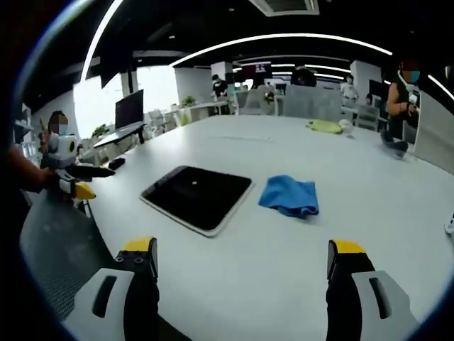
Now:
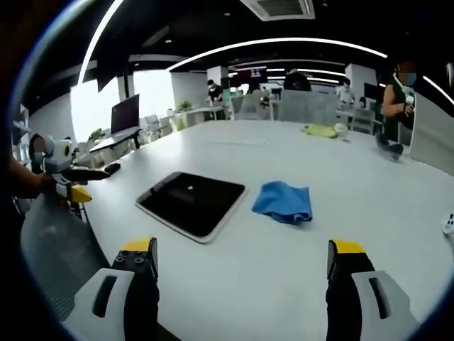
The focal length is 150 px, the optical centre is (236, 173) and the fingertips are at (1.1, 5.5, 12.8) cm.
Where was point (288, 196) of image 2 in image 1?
[295, 190]
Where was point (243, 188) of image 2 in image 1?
[250, 182]
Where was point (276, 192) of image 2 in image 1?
[282, 186]
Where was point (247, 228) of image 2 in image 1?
[253, 222]
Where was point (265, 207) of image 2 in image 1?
[271, 200]
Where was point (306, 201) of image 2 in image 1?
[312, 195]
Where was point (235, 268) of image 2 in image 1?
[241, 262]
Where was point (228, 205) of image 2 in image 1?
[235, 198]
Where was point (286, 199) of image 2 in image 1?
[293, 193]
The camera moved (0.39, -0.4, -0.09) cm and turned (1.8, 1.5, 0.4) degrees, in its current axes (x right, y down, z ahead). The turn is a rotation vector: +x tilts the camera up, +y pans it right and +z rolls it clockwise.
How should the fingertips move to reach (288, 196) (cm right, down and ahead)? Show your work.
In image 1: (295, 190)
Lens distortion: small
With the camera's turn undone = (295, 190) rotated by (-1.8, -1.5, -0.4) degrees = (291, 194)
Disparity in x = 291 - 288 = 3 px, too small to triangulate
Estimated depth: about 25.3 cm
Right of the camera: about 9.3 cm
Down from the camera: about 4.0 cm
From the fingertips = (right, down, depth) - fingertips = (9.3, 4.0, 25.3) - (1.1, 5.5, 12.8) = (8.2, -1.5, 12.5) cm
Would closing now pinch that exact spot? no
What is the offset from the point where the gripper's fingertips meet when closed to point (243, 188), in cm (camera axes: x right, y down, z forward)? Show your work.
In image 1: (250, 182)
Lens distortion: small
With the camera's turn undone = (250, 182) rotated by (-1.8, -1.5, -0.4) degrees = (246, 187)
Disparity in x = 246 - 243 = 3 px, too small to triangulate
Estimated depth: about 31.4 cm
Right of the camera = (x - centre x) * depth / focal length = (243 - 236) * 31.4 / 150 = 1.5 cm
Down from the camera = (y - centre y) * depth / focal length = (188 - 173) * 31.4 / 150 = 3.1 cm
From the fingertips = (right, down, depth) - fingertips = (1.5, 3.1, 31.4) - (1.1, 5.5, 12.8) = (0.4, -2.4, 18.6) cm
Would closing now pinch that exact spot? no
